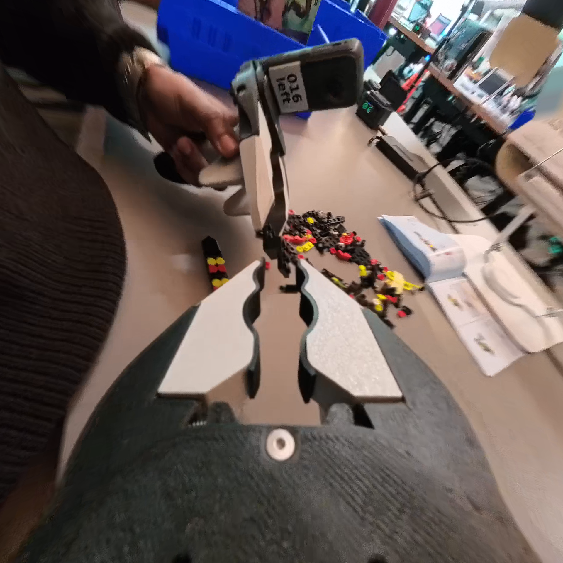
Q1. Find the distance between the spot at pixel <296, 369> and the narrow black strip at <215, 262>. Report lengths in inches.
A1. 5 in

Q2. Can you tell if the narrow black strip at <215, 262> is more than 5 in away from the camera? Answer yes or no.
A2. yes

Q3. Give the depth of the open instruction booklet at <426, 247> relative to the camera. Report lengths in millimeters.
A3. 358 mm

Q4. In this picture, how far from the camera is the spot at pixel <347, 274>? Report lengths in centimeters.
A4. 30 cm

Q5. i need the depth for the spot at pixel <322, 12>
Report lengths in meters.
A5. 0.57 m

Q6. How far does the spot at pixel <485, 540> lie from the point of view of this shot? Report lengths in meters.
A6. 0.04 m

